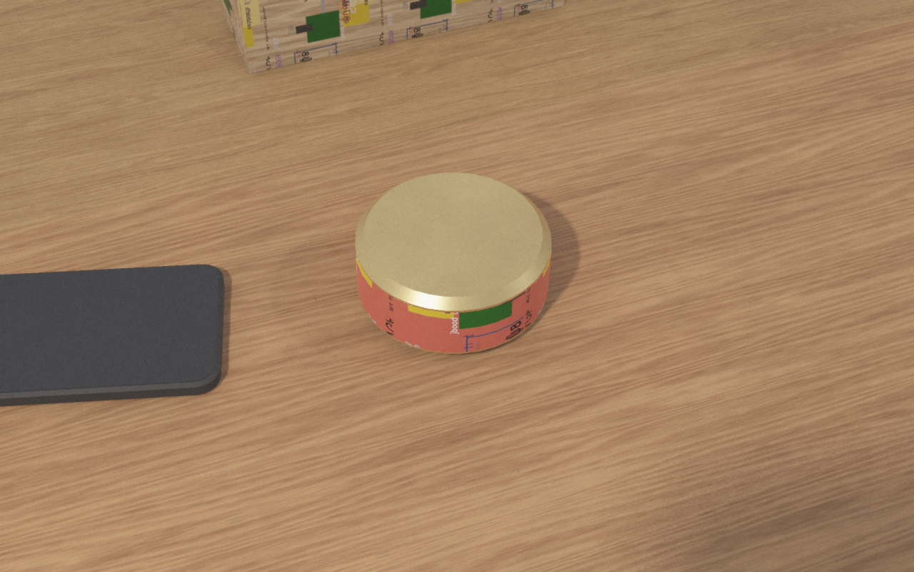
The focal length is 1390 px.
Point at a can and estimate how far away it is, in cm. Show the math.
Pixel: (453, 262)
Endpoints: (355, 263), (550, 263)
Size in pixels = 550 - 355 = 195 px
Real size ≈ 8.2 cm
Distance = focal length * real size / size in pixels = 1390 * 8.2 / 195 = 58.5 cm
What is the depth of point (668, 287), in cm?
62.6
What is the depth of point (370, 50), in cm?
191.0
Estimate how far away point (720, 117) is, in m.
0.71
